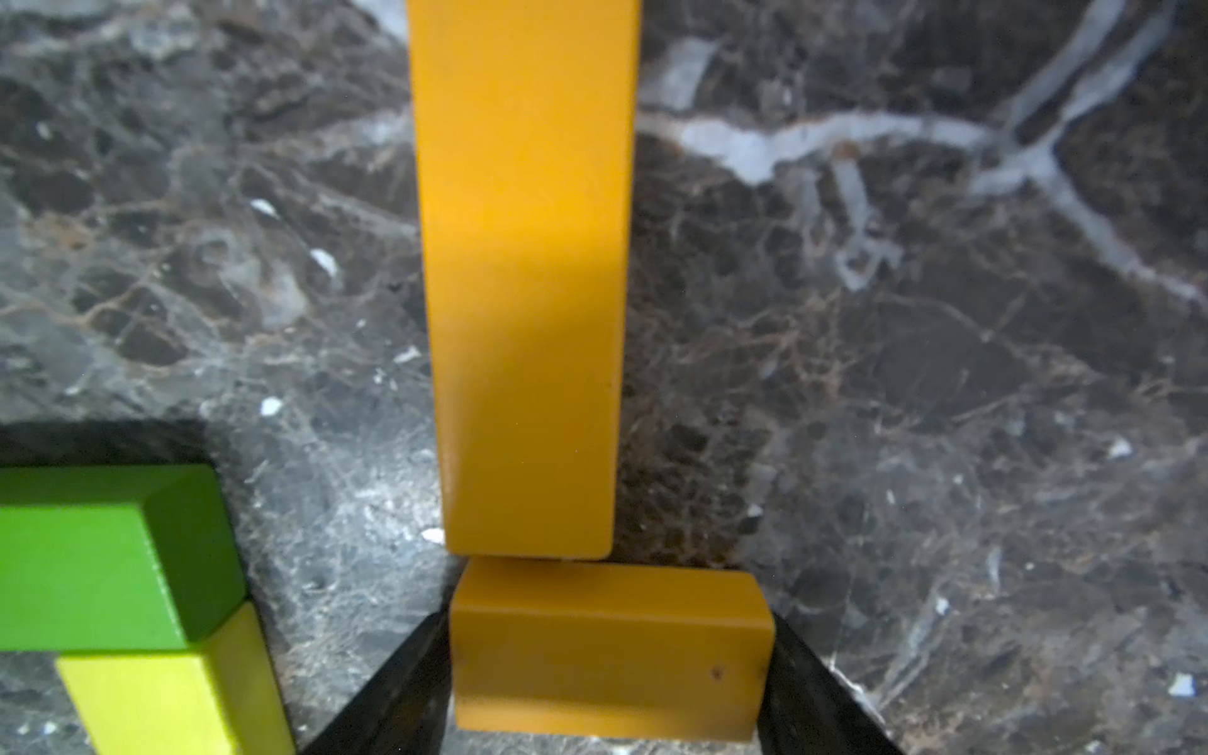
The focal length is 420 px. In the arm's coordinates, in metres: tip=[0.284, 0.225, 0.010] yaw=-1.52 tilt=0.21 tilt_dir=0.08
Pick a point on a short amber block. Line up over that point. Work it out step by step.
Short amber block: pixel (608, 679)
Where the gripper would land: (600, 624)
Gap right in the picture ≈ 0.001 m
Gap up in the picture ≈ 0.003 m
Picture right, in the arm's axes = (cos(yaw), sin(yaw)) = (cos(-1.52), sin(-1.52)) = (0.051, -0.999)
Picture up, in the arm's axes = (-sin(yaw), cos(yaw)) = (0.999, 0.051)
Move = gap right · picture right + gap up · picture up = 0.001 · (0.051, -0.999) + 0.003 · (0.999, 0.051) = (0.003, -0.001) m
Goal = tip + move = (0.284, 0.225) + (0.003, -0.001) = (0.287, 0.224) m
Length of the move = √(0.003² + (-0.001)²) = 0.003 m
Lined up already (within 0.02 m)? 0.003 < 0.02, so yes
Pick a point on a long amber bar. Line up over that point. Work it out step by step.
Long amber bar: pixel (522, 294)
Where the gripper would land: (600, 624)
Gap right in the picture ≈ -0.013 m
Gap up in the picture ≈ 0.069 m
Picture right, in the arm's axes = (cos(yaw), sin(yaw)) = (cos(-1.52), sin(-1.52)) = (0.051, -0.999)
Picture up, in the arm's axes = (-sin(yaw), cos(yaw)) = (0.999, 0.051)
Move = gap right · picture right + gap up · picture up = -0.013 · (0.051, -0.999) + 0.069 · (0.999, 0.051) = (0.068, 0.017) m
Goal = tip + move = (0.284, 0.225) + (0.068, 0.017) = (0.352, 0.242) m
Length of the move = √(0.068² + 0.017²) = 0.070 m
Lined up already (within 0.02 m)? 0.070 ≥ 0.02, so no
